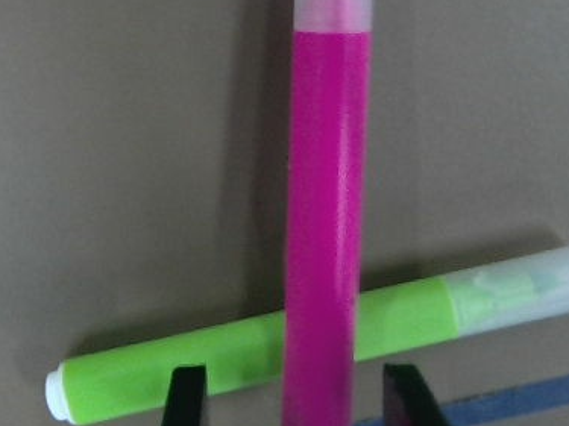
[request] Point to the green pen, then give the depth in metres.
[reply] <211, 358>, 0.168 m
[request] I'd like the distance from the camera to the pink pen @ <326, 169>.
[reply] Approximately 0.142 m.
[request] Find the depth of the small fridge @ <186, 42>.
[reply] I can't find the small fridge in this picture.
